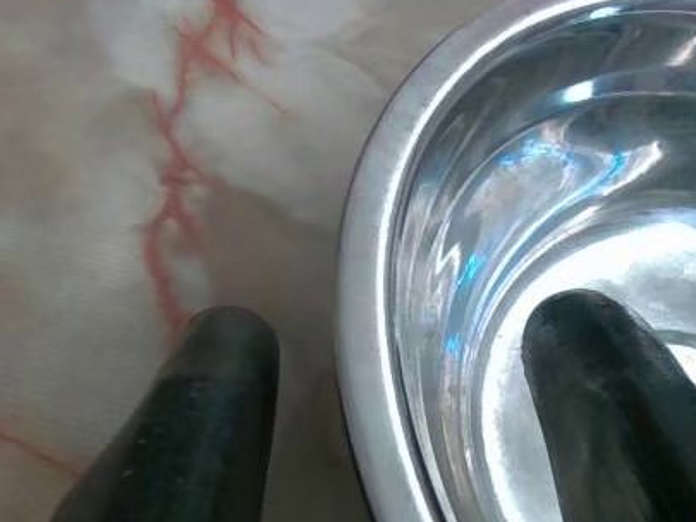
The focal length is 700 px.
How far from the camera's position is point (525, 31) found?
4.59 inches

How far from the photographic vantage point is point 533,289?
0.494 feet

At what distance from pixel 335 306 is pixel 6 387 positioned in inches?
2.68

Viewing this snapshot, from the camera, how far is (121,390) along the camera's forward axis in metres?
0.119

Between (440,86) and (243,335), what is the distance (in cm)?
4.7

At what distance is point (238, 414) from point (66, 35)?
0.128 meters

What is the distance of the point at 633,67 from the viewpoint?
0.135 meters

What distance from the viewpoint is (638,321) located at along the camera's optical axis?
0.091 metres

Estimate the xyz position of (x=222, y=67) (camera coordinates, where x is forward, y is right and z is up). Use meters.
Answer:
(0.172, -0.031, 0.047)

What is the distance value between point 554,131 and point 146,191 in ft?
0.275

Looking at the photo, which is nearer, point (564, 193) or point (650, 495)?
point (650, 495)

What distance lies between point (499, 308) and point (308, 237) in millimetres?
42

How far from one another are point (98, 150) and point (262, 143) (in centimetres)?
3.5

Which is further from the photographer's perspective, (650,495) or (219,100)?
(219,100)

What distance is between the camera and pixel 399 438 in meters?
0.071

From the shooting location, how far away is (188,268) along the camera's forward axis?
13.6cm

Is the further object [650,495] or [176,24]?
[176,24]

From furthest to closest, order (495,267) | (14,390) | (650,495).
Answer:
(495,267), (14,390), (650,495)

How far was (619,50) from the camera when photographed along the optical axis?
131mm

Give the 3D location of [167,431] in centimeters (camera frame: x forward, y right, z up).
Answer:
(7.0, -1.8, -1.7)

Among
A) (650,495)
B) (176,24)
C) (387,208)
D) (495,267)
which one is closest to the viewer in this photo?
(650,495)

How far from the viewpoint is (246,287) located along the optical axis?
135 millimetres

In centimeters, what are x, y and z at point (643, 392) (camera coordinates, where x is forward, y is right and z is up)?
(7.3, 3.2, -1.4)
